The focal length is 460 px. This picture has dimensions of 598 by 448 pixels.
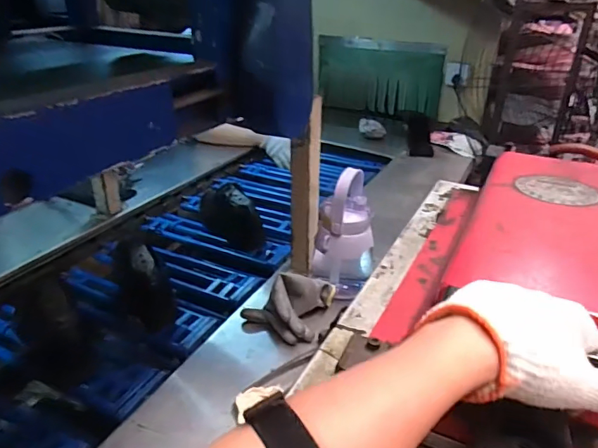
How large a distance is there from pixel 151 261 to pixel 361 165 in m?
0.925

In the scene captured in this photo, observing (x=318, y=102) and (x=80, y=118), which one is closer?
(x=80, y=118)

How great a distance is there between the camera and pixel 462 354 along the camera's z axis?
0.250 metres

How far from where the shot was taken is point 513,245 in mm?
443

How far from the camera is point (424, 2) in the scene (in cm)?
178.1

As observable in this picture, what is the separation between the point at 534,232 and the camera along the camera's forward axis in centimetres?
46.0

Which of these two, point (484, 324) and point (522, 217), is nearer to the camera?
point (484, 324)

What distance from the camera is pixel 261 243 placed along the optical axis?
1.067 m

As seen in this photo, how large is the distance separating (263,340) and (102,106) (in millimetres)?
449

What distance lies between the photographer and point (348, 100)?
6.843 feet

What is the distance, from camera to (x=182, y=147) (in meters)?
1.662

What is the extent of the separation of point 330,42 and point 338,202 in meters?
1.478

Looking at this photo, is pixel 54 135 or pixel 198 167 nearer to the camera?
pixel 54 135

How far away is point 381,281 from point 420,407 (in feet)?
1.272

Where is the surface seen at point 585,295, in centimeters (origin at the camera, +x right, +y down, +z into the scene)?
(24.2, 6.0, 38.3)

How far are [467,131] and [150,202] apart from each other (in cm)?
109.6

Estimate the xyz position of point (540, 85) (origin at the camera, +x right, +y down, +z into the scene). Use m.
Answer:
(0.856, -0.492, 1.612)

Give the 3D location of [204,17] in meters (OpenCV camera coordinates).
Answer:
(-0.115, -0.252, 0.571)

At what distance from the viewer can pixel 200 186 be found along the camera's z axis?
52.96 inches

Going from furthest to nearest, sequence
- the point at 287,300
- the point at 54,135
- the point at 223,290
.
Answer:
the point at 223,290, the point at 287,300, the point at 54,135

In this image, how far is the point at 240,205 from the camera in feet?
3.325

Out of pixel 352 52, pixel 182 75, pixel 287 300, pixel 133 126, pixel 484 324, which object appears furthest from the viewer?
pixel 352 52

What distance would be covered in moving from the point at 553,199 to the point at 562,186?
51 millimetres
